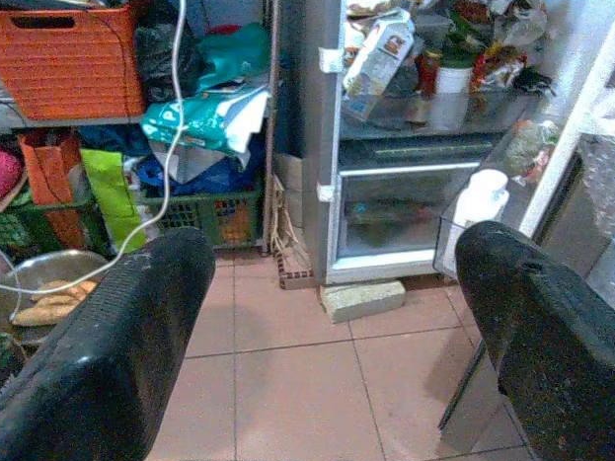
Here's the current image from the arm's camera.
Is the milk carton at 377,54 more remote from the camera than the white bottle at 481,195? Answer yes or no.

yes

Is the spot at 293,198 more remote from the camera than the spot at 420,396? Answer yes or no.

yes

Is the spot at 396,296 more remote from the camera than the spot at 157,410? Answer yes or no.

yes

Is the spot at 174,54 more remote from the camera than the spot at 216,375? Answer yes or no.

no

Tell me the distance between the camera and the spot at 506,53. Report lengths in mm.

approximately 827mm

